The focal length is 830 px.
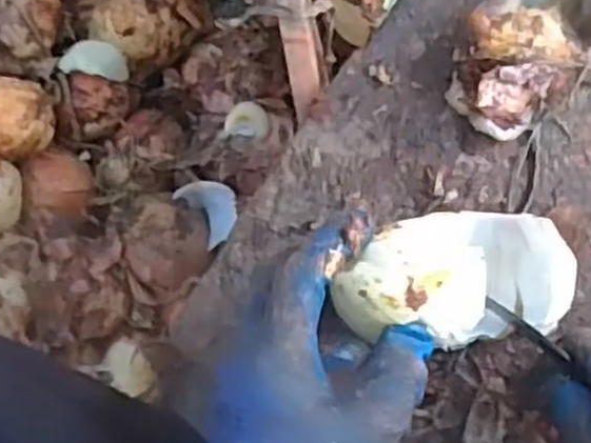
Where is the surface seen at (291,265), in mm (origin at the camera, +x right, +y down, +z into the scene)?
(-2, 20, 377)

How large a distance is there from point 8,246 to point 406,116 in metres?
0.40

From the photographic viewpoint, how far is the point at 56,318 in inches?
28.37

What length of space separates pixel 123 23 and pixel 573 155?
423 millimetres

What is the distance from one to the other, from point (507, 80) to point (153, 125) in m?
0.39

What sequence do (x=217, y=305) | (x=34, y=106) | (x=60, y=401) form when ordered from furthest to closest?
(x=34, y=106)
(x=217, y=305)
(x=60, y=401)

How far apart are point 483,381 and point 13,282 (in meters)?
0.44

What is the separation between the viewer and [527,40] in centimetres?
44.6

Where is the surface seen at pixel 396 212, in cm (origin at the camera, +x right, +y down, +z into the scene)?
(5.8, -0.5, 46.8)

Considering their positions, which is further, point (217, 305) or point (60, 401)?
point (217, 305)

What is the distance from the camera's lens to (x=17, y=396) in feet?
1.30

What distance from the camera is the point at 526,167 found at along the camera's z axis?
459mm

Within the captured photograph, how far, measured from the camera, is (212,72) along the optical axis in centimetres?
74.6

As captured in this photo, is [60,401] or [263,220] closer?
[60,401]

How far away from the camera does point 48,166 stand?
729 millimetres

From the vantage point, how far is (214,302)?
477 mm

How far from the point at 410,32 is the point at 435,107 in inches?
1.92

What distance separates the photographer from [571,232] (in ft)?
1.48

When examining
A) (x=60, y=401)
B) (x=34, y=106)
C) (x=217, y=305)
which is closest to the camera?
(x=60, y=401)

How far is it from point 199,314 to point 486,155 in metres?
0.19

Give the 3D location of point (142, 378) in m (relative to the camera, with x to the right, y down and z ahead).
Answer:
(-0.131, 0.135, 0.733)

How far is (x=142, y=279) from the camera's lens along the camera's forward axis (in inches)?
28.86
